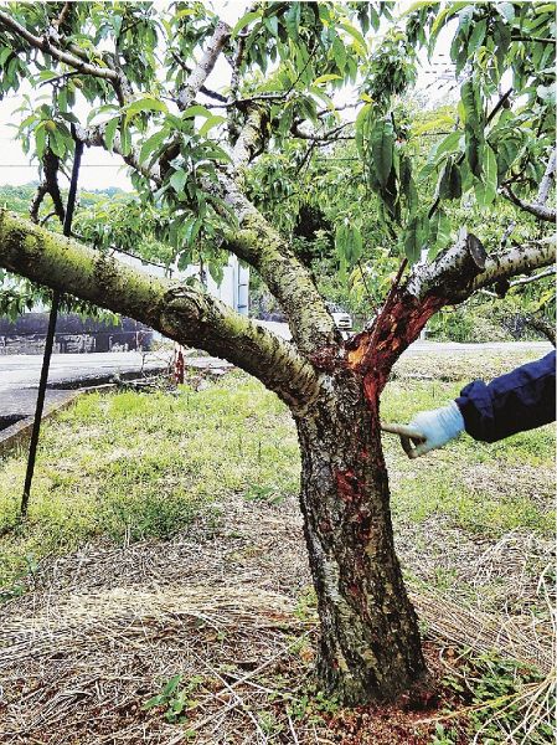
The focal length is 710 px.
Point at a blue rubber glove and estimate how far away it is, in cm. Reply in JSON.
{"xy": [428, 430], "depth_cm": 131.6}
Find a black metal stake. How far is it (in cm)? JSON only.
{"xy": [47, 342], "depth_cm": 220.3}
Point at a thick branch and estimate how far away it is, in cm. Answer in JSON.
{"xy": [279, 271], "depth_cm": 147.0}
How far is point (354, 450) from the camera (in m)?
1.29
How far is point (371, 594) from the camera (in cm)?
130.8
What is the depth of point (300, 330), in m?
1.38
